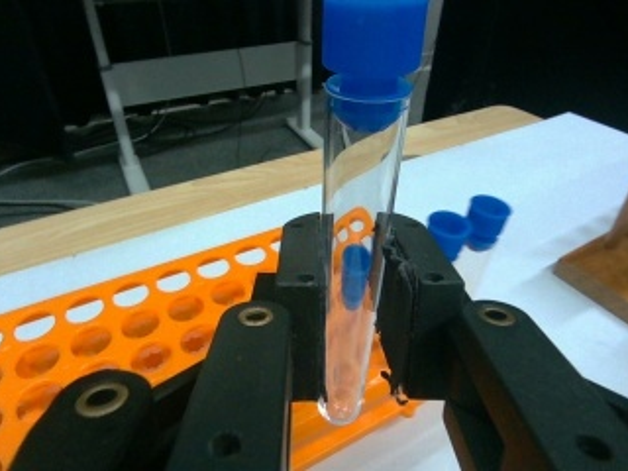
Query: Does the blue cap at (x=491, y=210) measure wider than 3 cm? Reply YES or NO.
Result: NO
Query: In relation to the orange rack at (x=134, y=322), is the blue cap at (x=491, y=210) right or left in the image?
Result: Right
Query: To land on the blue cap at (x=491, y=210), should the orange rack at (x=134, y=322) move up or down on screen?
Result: Up
